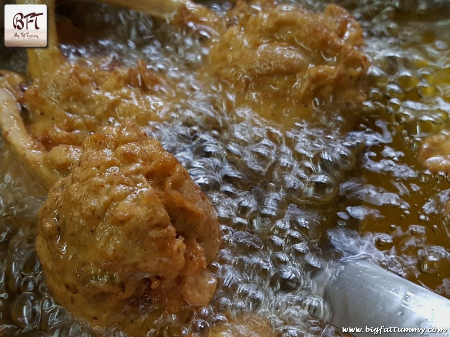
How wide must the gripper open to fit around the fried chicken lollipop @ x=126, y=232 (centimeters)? 4.6
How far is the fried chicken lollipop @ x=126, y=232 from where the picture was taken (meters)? 0.155
